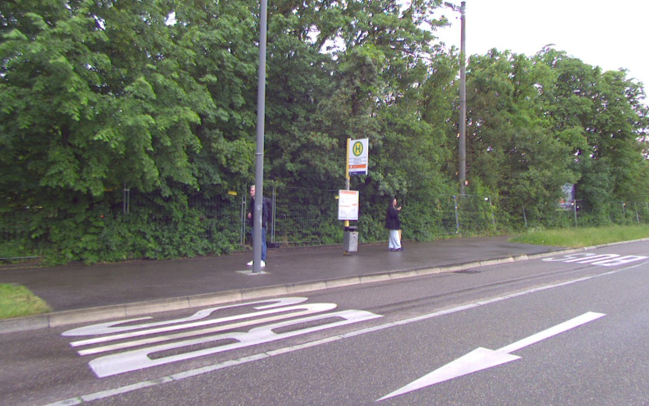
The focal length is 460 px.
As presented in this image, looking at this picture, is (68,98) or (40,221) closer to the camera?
(68,98)

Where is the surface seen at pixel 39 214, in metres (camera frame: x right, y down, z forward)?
(-6.58, 0.25, 10.66)

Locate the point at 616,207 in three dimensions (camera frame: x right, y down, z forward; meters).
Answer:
(21.96, 0.31, 34.80)

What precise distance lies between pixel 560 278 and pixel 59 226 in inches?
462

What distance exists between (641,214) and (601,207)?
10.3 meters

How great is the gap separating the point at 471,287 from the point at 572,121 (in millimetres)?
28895

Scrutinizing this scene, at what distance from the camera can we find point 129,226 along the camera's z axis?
1180 cm

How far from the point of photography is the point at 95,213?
1134cm

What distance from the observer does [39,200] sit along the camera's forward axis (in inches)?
422

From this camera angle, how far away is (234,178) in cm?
1371

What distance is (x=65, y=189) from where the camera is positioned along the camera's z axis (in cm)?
1144

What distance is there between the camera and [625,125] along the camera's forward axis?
3422 centimetres

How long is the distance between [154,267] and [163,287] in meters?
2.59

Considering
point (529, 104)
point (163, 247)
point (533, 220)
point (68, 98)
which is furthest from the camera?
point (529, 104)

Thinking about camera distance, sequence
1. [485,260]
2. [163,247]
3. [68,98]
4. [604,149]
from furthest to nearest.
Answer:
[604,149]
[485,260]
[163,247]
[68,98]

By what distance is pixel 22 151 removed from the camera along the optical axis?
11027 mm

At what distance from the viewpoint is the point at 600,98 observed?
34586mm

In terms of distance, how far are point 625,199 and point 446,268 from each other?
111 feet

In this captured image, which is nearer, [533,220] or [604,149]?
[533,220]

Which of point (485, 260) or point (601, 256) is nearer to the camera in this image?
point (485, 260)

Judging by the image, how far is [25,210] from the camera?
12.2 meters

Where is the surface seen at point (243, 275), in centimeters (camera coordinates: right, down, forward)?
(-167, 144, 949)

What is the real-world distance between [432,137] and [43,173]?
15003 mm
